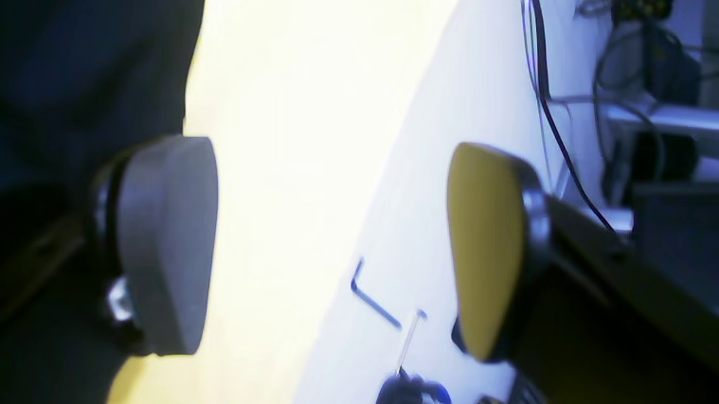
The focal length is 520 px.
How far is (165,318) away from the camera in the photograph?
8.4 centimetres

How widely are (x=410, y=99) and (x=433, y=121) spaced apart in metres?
0.05

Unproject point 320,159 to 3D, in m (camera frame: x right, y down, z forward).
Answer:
(-0.026, -0.028, 0.343)

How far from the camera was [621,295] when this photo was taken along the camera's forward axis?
69 mm

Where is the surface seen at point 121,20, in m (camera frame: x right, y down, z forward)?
(-0.099, -0.076, 0.209)

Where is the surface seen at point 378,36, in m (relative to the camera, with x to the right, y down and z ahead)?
(0.013, -0.120, 0.376)

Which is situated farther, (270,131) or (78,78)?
(270,131)

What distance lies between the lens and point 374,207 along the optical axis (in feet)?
1.36

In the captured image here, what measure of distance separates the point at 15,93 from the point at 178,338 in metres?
0.15

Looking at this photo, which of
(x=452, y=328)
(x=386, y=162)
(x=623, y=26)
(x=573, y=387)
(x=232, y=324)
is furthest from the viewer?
(x=623, y=26)

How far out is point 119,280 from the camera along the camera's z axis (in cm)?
7.8

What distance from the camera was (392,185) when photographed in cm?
43.2

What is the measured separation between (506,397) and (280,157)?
66.5 centimetres

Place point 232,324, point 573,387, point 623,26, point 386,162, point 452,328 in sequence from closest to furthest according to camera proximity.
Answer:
1. point 573,387
2. point 232,324
3. point 386,162
4. point 452,328
5. point 623,26

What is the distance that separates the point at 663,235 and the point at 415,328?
43.1 centimetres

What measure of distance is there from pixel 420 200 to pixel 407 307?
0.337 feet

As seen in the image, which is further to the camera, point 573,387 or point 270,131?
point 270,131

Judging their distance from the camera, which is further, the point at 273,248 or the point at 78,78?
the point at 273,248

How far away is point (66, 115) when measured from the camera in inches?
7.70

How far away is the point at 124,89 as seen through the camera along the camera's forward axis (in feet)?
0.71

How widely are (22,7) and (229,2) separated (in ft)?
0.34

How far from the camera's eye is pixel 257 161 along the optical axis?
0.29 m

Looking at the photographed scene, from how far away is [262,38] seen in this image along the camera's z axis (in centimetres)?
28.3
